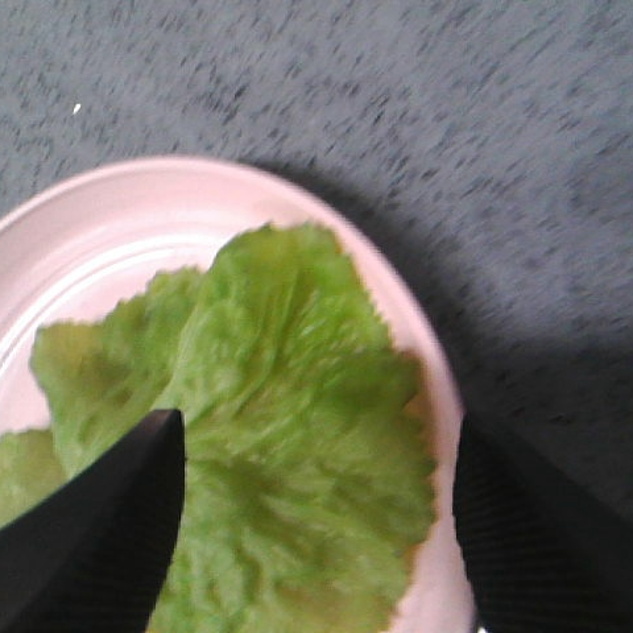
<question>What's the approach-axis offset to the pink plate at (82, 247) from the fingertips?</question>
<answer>about 11 centimeters</answer>
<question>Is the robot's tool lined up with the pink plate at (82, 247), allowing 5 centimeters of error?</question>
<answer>no</answer>
